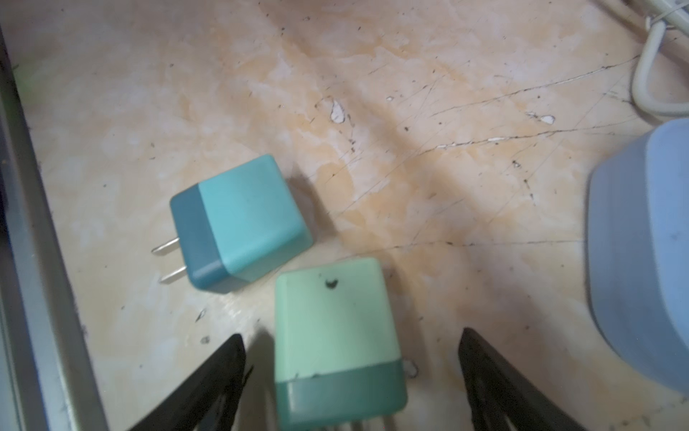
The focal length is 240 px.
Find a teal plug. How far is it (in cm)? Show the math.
Location: (242, 223)
Endpoints: (182, 254), (293, 198)
Apparent span = √((293 − 182)² + (254 − 198)²) = 124 px
True span ≈ 4.5 cm
Distance from the camera = focal length × true span / apparent span = 240 × 4.5 / 124 = 8.7 cm
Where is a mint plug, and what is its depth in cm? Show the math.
Location: (336, 328)
Endpoints: (274, 356), (396, 333)
Apparent span = √((396 − 274)² + (356 − 333)²) = 124 px
True span ≈ 4.0 cm
Distance from the camera = focal length × true span / apparent span = 240 × 4.0 / 124 = 7.7 cm
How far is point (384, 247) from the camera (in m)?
0.12
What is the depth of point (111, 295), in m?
0.11
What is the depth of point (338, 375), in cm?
7.5
